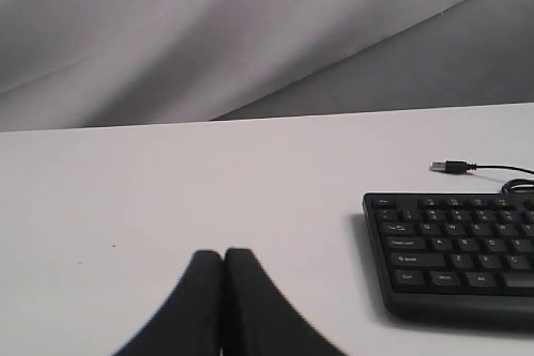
gripper lateral delta to the keyboard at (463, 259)	right 169 mm
the keyboard offset from the jaw tips along pointing direction	224 mm
